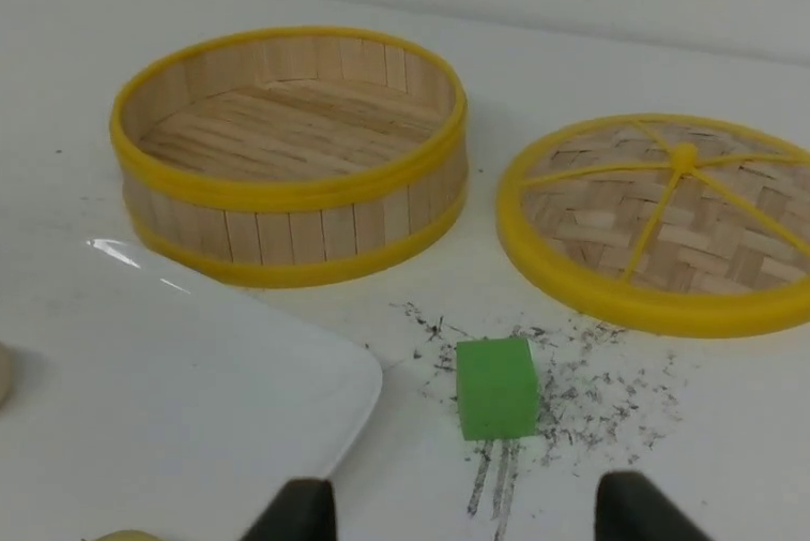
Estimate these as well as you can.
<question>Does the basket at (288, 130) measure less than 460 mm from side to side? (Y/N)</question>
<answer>Y.</answer>
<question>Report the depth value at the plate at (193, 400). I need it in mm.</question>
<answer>About 479 mm.</answer>
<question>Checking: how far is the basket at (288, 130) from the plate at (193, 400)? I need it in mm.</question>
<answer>About 237 mm.</answer>
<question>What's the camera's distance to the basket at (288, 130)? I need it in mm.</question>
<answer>About 650 mm.</answer>
